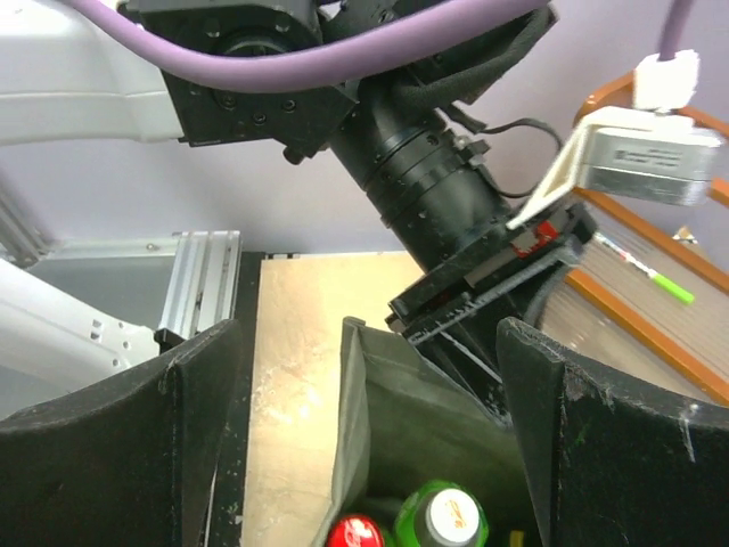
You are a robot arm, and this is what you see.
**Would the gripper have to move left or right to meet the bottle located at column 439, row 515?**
right

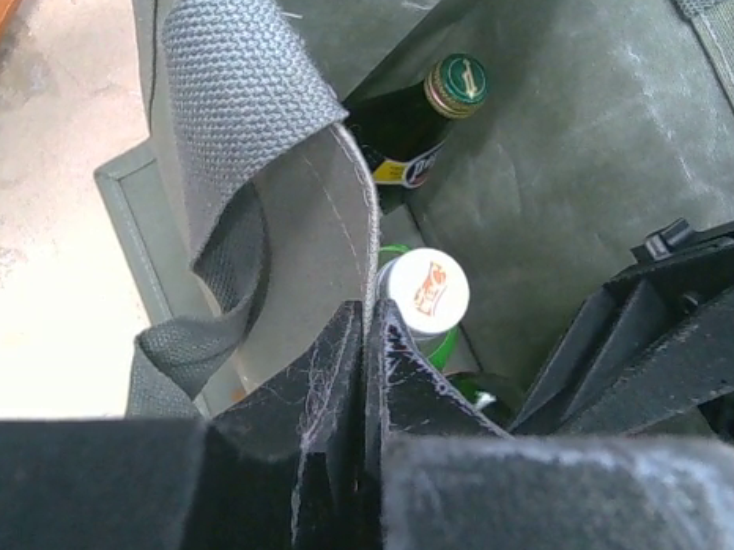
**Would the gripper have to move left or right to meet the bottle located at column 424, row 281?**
right

